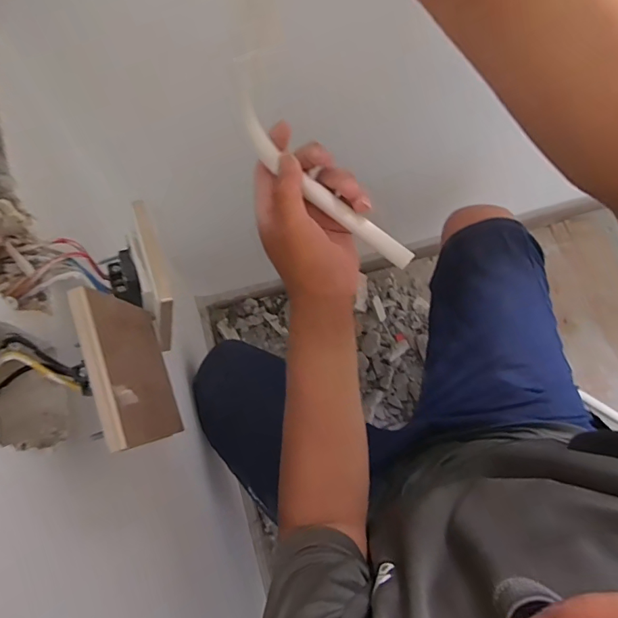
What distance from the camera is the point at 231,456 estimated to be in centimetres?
60.8

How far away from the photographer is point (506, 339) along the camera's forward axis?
57.8cm

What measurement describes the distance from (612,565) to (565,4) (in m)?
0.270

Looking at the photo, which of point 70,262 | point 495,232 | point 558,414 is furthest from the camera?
point 495,232

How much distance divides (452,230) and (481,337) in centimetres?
17.0

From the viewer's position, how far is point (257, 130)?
1.178 ft

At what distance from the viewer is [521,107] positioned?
252 mm

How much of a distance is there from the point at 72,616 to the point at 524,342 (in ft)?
1.801

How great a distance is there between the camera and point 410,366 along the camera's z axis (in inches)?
36.29

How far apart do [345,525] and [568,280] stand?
0.793 metres

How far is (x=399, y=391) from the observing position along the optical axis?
0.906 meters

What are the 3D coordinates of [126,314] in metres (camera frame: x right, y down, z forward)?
(-0.111, 0.003, 0.268)

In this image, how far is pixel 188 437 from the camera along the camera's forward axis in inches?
21.77

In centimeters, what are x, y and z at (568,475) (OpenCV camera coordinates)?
(16.4, 10.5, 27.9)

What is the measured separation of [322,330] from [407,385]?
0.595 meters

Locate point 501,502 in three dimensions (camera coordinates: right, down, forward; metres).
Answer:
(0.133, 0.134, 0.305)

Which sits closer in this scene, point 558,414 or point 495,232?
point 558,414

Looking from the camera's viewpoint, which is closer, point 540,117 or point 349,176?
point 540,117

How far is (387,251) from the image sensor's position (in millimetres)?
359

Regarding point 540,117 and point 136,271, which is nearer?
point 540,117

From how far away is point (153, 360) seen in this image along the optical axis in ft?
0.925

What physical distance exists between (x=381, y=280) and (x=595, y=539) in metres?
0.773

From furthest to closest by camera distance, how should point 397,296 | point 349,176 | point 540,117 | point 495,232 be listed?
point 397,296
point 495,232
point 349,176
point 540,117
